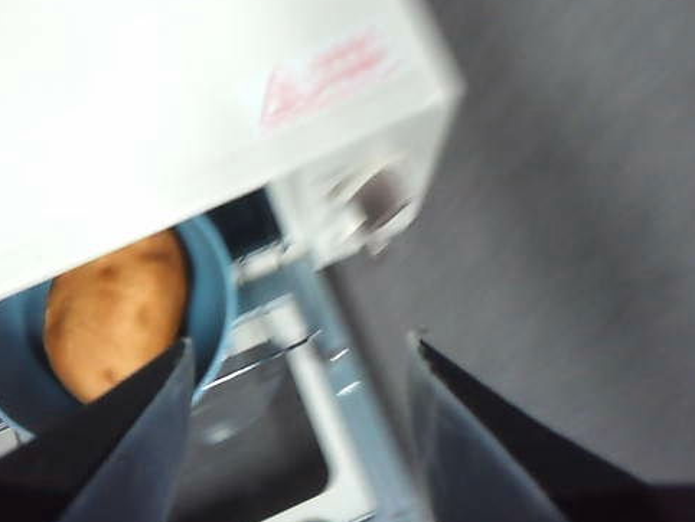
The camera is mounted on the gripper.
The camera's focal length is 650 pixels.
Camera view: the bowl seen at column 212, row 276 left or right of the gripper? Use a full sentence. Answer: The bowl seen at column 212, row 276 is positioned to the gripper's left.
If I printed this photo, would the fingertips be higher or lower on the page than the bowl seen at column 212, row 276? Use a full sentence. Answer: In the photo, the fingertips appear lower than the bowl seen at column 212, row 276.
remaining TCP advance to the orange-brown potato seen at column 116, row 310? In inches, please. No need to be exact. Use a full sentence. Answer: The gripper's remaining advance to be level with the orange-brown potato seen at column 116, row 310 is 5 in.
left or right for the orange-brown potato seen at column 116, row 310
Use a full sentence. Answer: The orange-brown potato seen at column 116, row 310 lies to the gripper's left.
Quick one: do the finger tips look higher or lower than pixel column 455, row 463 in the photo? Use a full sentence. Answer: The finger tips are higher in the photo.
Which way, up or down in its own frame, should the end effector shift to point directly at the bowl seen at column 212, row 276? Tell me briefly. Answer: You'd move down.
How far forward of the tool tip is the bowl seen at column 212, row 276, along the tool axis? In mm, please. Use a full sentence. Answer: Measured along the approach axis, the fingertips are short of the bowl seen at column 212, row 276 by 144 mm.
